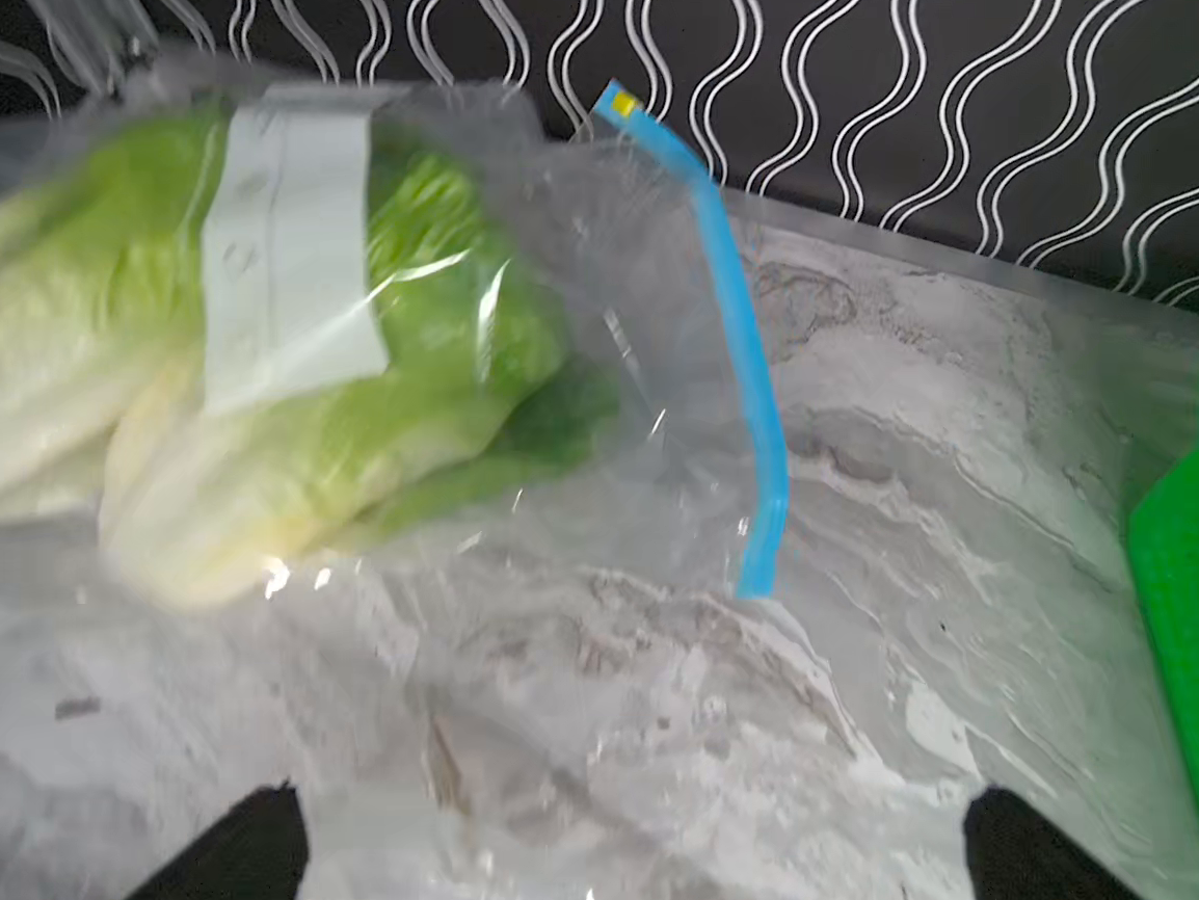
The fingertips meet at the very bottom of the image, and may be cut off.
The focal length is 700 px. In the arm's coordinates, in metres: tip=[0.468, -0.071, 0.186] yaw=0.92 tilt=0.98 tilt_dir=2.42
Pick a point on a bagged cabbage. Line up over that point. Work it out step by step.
Bagged cabbage: pixel (302, 325)
Spot straight below the gripper: (589, 848)
Error right in the image ≈ -0.097 m
Error up in the image ≈ 0.134 m
Image right, in the arm's axes = (cos(yaw), sin(yaw)) = (cos(0.92), sin(0.92)) = (0.606, 0.796)
Image up, in the arm's axes = (-sin(yaw), cos(yaw)) = (-0.796, 0.606)
Move = error right · image right + error up · image up = -0.097 · (0.606, 0.796) + 0.134 · (-0.796, 0.606) = (-0.165, 0.004) m
Target = tip + move = (0.468, -0.071) + (-0.165, 0.004) = (0.303, -0.067) m
Distance to move = √((-0.165)² + 0.004²) = 0.165 m
Lined up before the move (within 0.02 m)? 0.165 ≥ 0.02, so no
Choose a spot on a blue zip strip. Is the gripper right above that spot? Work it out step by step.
Blue zip strip: pixel (621, 108)
Spot straight below the gripper: (589, 848)
Error right in the image ≈ 0.008 m
Error up in the image ≈ 0.348 m
Image right, in the arm's axes = (cos(yaw), sin(yaw)) = (cos(0.92), sin(0.92)) = (0.606, 0.796)
Image up, in the arm's axes = (-sin(yaw), cos(yaw)) = (-0.796, 0.606)
Move = error right · image right + error up · image up = 0.008 · (0.606, 0.796) + 0.348 · (-0.796, 0.606) = (-0.272, 0.217) m
Target = tip + move = (0.468, -0.071) + (-0.272, 0.217) = (0.196, 0.146) m
Distance to move = √((-0.272)² + 0.217²) = 0.348 m
Lined up (within 0.02 m)? 0.348 ≥ 0.02, so no
